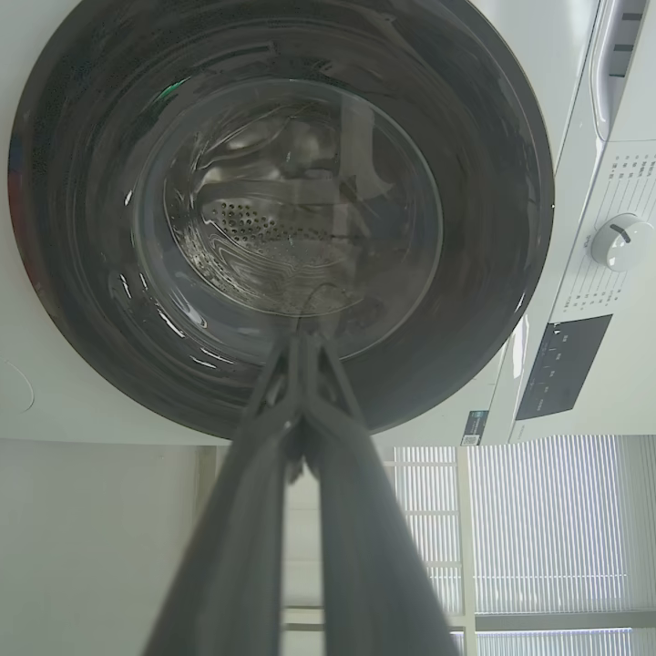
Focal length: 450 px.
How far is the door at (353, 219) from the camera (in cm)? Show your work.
True span ≈ 48.5 cm
Edge pixels: (11, 219), (550, 219)
Apparent span = 550 - 11 = 539 px
Distance from the camera = focal length × true span / apparent span = 450 × 48.5 / 539 = 40.5 cm
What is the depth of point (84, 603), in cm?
92.5
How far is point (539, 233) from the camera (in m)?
0.399
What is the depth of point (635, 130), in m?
0.390
